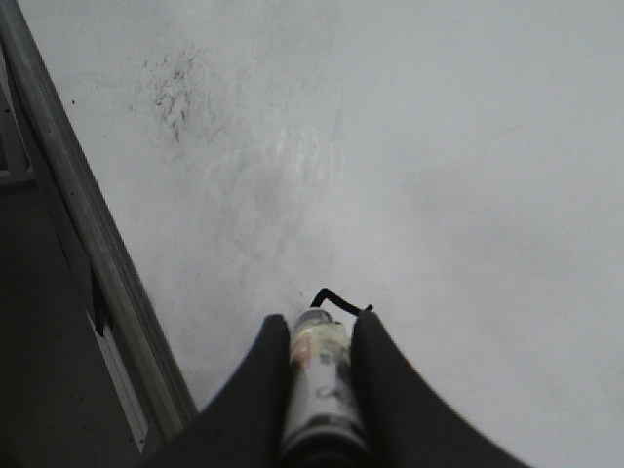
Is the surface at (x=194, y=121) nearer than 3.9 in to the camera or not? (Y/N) N
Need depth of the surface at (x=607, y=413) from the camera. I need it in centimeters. 15.7 cm
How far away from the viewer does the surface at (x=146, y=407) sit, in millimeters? 226 mm
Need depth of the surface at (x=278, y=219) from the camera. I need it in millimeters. 218 mm
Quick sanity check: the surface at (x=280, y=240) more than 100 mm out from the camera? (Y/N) Y
